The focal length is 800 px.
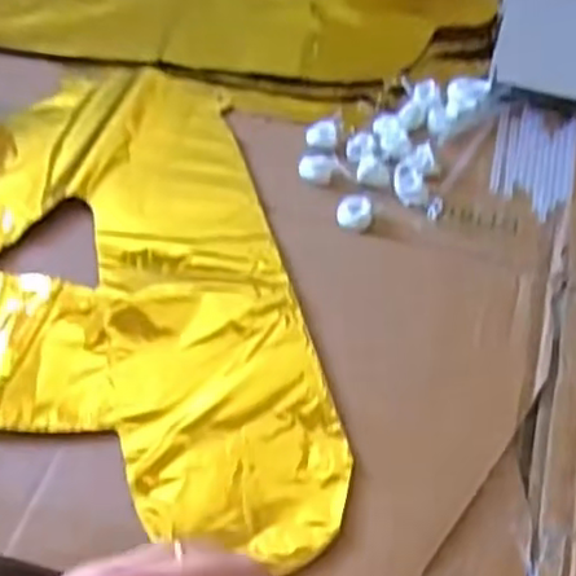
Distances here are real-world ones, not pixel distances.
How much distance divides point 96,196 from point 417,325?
218mm

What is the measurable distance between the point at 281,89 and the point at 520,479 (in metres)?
0.34

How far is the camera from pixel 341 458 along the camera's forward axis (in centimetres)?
40.5

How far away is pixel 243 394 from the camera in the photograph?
43.0cm

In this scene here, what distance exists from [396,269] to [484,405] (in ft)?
0.34

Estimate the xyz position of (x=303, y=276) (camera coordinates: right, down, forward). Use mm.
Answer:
(10, -6, 481)

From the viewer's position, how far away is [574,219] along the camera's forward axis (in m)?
0.52

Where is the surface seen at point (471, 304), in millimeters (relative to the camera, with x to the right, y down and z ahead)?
(109, 11, 469)

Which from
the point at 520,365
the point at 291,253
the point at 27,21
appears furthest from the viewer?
the point at 27,21

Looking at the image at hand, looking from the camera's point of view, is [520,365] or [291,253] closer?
[520,365]

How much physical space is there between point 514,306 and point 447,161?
129mm

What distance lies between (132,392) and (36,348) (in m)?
0.06

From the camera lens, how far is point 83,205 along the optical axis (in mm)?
522

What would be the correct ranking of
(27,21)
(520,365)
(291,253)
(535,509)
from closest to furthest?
(535,509) → (520,365) → (291,253) → (27,21)

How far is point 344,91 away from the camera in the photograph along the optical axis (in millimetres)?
604

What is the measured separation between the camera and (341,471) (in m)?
0.40

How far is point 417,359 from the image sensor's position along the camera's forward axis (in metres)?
0.44

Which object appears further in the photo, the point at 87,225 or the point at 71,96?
the point at 71,96

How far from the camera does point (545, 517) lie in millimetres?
388

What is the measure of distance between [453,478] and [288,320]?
130mm

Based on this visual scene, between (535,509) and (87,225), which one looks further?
(87,225)

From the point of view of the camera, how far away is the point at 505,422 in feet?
1.37

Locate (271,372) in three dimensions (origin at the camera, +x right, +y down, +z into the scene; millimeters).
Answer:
(-8, 47, 437)
